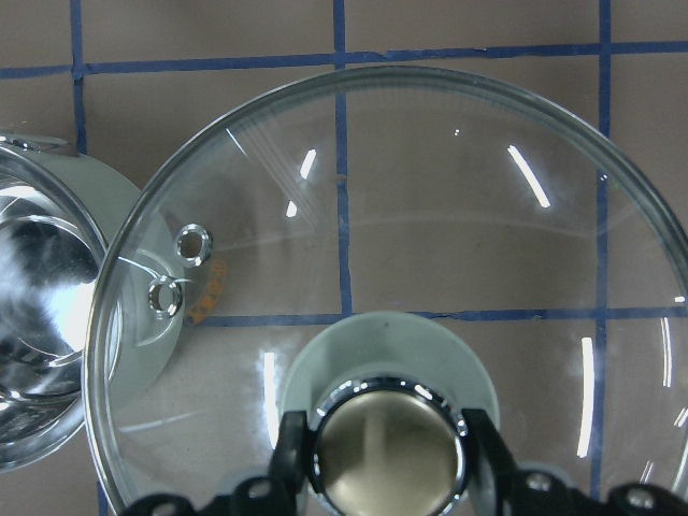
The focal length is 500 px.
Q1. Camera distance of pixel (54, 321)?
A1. 436 millimeters.

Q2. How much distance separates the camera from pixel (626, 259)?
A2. 437 millimeters.

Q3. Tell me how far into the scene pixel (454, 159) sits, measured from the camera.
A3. 410 millimeters.

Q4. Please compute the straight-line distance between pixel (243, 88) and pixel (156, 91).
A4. 80 millimeters.

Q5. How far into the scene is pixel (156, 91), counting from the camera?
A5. 456 millimeters.

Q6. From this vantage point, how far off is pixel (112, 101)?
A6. 459 millimeters.

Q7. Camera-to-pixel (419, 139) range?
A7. 412 millimeters.

